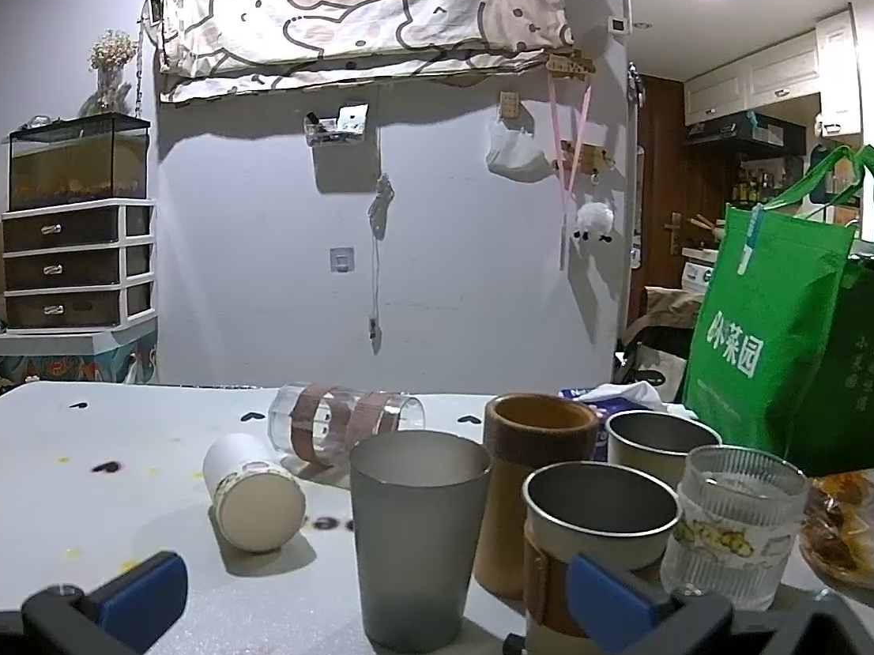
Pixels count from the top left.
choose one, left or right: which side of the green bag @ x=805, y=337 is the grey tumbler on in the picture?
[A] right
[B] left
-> B
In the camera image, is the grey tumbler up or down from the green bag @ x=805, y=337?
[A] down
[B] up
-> A
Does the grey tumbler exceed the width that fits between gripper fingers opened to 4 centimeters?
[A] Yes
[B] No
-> A
